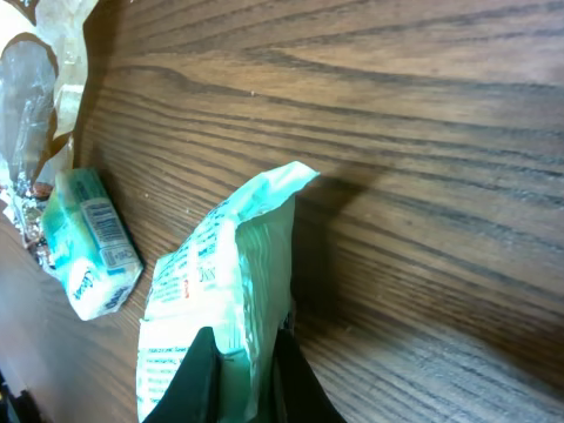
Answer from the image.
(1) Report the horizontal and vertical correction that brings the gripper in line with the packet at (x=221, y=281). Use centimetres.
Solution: 0.8 centimetres left, then 2.1 centimetres up.
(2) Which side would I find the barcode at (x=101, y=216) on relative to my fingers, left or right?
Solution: Left.
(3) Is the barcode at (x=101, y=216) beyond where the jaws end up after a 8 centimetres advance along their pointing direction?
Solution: Yes.
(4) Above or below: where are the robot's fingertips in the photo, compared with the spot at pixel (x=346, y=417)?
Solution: Above.
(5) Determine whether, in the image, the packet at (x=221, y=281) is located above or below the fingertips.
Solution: Above.
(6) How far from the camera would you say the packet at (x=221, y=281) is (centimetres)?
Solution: Around 8.6 centimetres.
